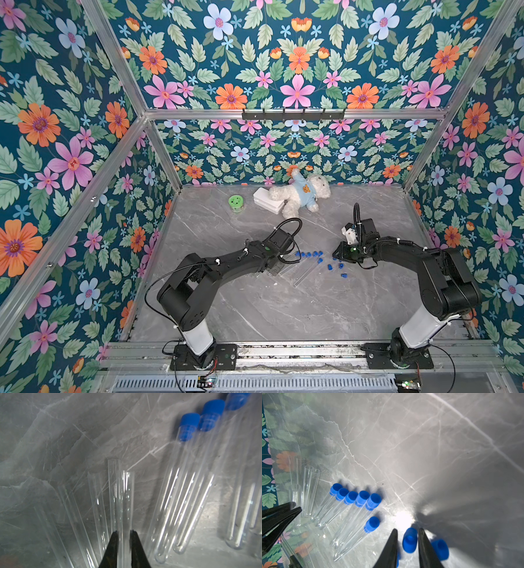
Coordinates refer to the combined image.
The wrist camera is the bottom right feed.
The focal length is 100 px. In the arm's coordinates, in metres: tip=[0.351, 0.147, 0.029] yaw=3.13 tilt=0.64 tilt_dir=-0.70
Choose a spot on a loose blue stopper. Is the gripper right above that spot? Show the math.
Loose blue stopper: pixel (410, 540)
Spot straight below the gripper: (406, 533)
Error right in the image: about 0.005 m
Error up in the image: about -0.004 m
Image right, in the arm's axes = (cos(yaw), sin(yaw)) = (cos(3.13), sin(3.13)) = (-1.000, 0.012)
Image up, in the arm's axes = (-sin(yaw), cos(yaw)) = (-0.012, -1.000)
Move = error right * image right + error up * image up = 0.005 * (-1.000, 0.012) + (-0.004) * (-0.012, -1.000) = (-0.005, 0.004) m
Goal = tip + move = (0.351, 0.147) + (-0.005, 0.004) = (0.346, 0.151) m
Length of the move = sqrt((-0.005)^2 + 0.004^2) = 0.006 m
Lined up (within 0.02 m)? 0.006 < 0.02, so yes
